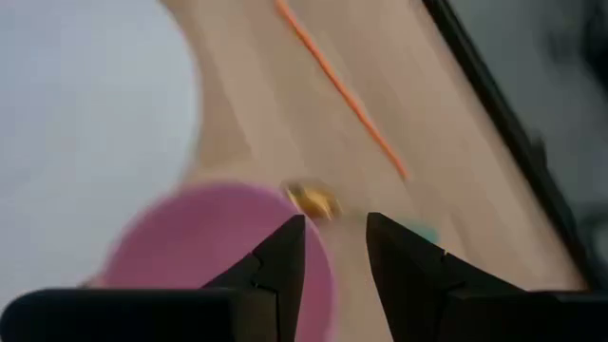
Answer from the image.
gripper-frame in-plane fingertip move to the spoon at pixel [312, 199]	0.4 cm to the left and 7.2 cm down
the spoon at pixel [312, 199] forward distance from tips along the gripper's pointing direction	17.1 cm
